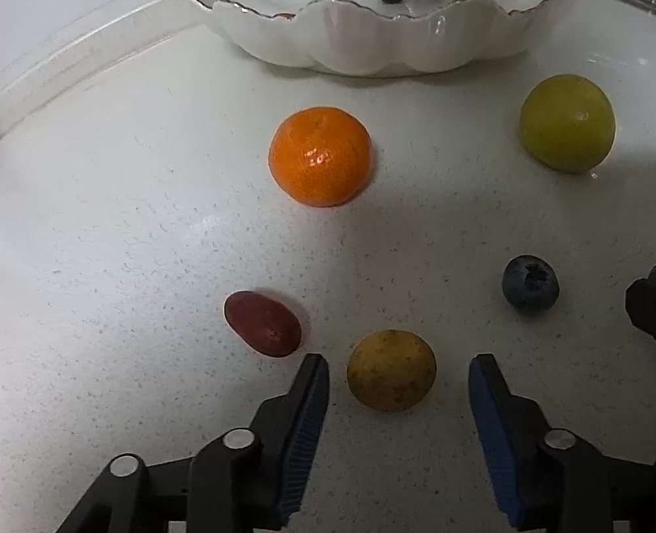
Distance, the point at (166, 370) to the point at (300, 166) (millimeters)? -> They're about 98 millimeters apart.
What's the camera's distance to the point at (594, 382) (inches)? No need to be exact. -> Close to 5 inches.
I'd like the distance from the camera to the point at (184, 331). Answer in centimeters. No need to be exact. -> Depth: 16 centimeters.
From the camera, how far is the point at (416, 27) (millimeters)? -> About 158 millimeters from the camera.
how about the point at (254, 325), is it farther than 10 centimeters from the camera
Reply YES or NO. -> YES
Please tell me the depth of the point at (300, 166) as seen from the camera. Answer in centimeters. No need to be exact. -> The point at (300, 166) sits about 16 centimeters away.
